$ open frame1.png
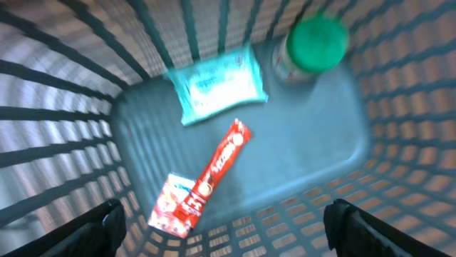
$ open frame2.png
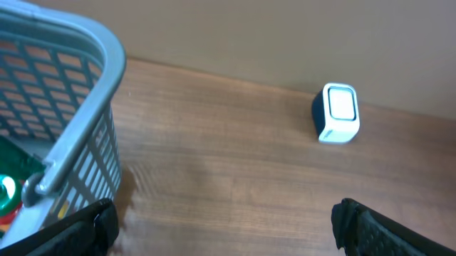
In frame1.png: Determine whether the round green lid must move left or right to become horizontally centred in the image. left
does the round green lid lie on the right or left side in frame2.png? left
